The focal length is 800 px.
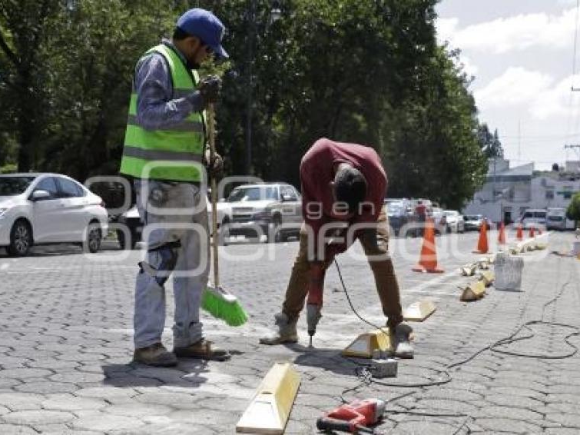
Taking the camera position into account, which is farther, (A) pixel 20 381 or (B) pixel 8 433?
(A) pixel 20 381

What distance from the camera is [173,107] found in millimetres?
4540

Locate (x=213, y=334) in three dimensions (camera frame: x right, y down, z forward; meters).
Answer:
(-0.58, 0.90, 6.11)

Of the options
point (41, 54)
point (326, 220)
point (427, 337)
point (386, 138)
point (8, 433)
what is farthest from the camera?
point (386, 138)

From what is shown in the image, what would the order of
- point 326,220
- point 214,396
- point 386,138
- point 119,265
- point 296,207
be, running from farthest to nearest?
1. point 386,138
2. point 296,207
3. point 119,265
4. point 326,220
5. point 214,396

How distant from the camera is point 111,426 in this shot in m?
3.51

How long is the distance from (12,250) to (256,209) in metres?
9.24

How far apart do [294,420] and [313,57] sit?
35.4 meters

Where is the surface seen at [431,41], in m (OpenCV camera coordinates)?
(7.07, -8.78, 39.70)

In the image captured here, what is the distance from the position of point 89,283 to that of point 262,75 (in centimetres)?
2678

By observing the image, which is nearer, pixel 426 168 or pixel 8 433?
pixel 8 433

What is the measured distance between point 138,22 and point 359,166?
19594 mm

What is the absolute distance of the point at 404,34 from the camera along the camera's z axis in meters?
39.2

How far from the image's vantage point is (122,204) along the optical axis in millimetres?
26851

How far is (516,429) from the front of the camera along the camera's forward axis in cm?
374

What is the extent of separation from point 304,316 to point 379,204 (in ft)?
7.16

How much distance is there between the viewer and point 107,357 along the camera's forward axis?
4979mm

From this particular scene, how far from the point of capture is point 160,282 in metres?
4.70

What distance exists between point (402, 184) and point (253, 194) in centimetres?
3285

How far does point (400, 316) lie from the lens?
214 inches

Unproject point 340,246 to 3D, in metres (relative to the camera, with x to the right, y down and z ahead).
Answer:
(0.34, 0.19, 5.37)

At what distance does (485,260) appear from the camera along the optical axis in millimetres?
14271

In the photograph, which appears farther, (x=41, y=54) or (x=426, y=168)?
(x=426, y=168)
